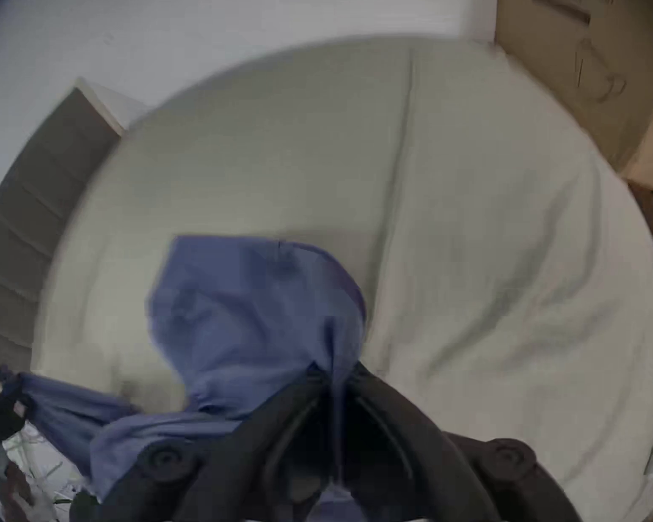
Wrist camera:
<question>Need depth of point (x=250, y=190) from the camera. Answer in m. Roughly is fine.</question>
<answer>Approx. 0.27 m</answer>
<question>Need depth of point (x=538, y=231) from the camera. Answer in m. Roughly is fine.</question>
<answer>Approx. 0.17 m</answer>
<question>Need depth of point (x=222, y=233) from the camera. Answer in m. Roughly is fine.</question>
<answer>Approx. 0.25 m</answer>
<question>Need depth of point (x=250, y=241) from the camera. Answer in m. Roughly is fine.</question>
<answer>Approx. 0.23 m</answer>
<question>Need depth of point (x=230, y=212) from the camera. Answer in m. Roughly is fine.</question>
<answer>Approx. 0.26 m</answer>
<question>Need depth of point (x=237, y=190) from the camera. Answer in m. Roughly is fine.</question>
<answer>Approx. 0.28 m</answer>
